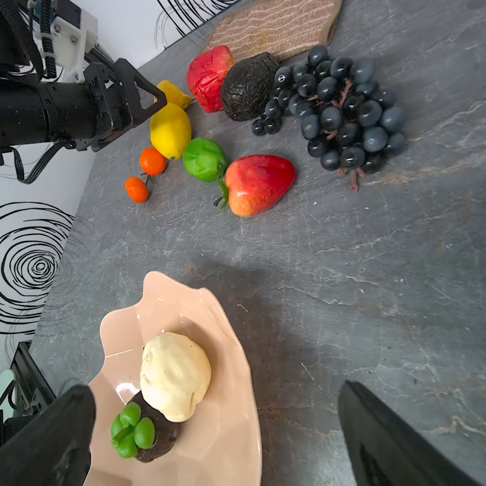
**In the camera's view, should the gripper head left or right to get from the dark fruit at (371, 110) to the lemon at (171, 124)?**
left

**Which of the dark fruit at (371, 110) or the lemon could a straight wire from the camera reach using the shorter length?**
the dark fruit

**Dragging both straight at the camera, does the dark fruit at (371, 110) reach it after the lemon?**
no

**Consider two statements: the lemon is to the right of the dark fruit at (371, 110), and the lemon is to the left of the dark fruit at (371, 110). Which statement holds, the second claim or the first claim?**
the second claim

